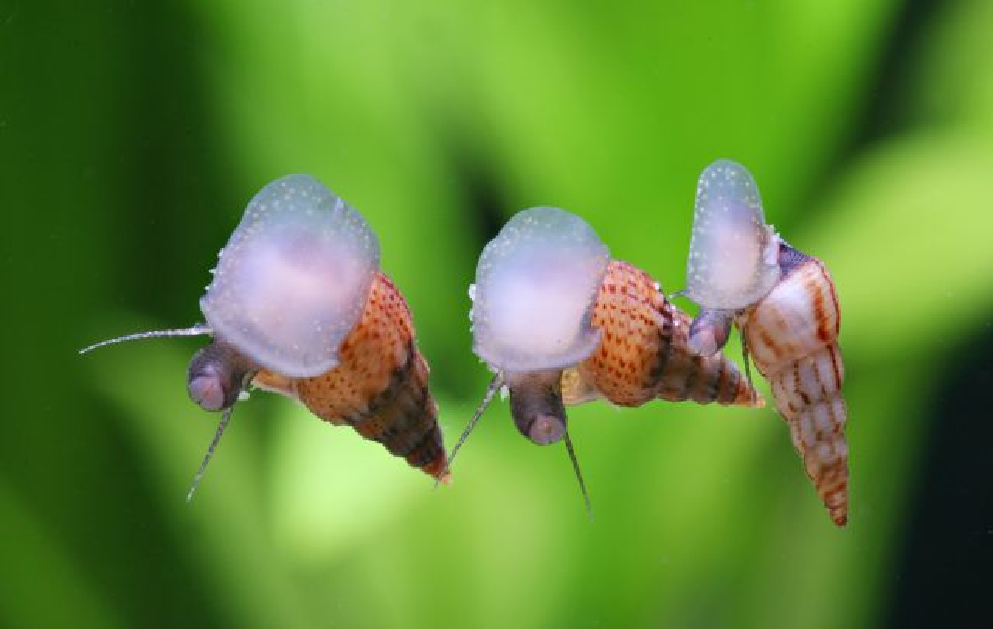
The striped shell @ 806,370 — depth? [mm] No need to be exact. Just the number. 100
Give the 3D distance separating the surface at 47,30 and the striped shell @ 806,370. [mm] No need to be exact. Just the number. 61
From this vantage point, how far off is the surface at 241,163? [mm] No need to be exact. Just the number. 118
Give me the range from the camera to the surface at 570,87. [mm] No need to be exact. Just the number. 119
